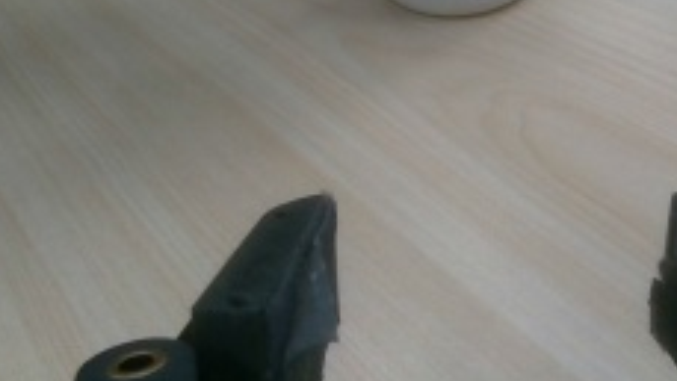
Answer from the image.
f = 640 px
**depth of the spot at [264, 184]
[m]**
Approx. 0.206 metres

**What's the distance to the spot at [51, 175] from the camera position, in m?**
Approx. 0.227 metres

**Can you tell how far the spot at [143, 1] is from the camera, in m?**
Approx. 0.310 metres

